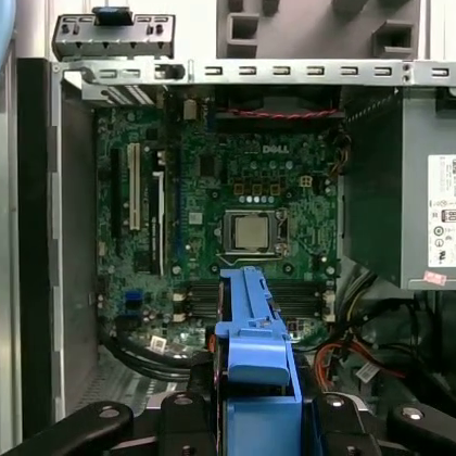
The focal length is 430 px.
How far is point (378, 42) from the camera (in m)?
0.430
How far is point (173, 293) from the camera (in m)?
0.437
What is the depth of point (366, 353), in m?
0.399
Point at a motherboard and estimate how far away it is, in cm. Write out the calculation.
Position in the image: (197, 200)
Edge pixels: (98, 226), (337, 223)
Apparent size = √((337 − 98)² + (226 − 223)²) = 239 px
Actual size ≈ 24.2 cm
Distance = focal length × actual size ÷ apparent size = 430 × 24.2 ÷ 239 = 43.5 cm
